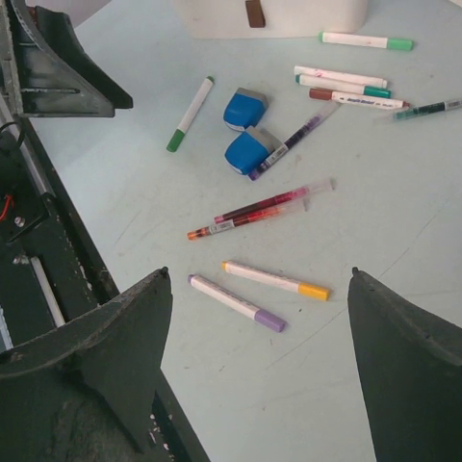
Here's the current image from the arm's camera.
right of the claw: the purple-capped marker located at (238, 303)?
No.
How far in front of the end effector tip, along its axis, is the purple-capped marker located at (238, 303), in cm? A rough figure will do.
Roughly 14 cm.
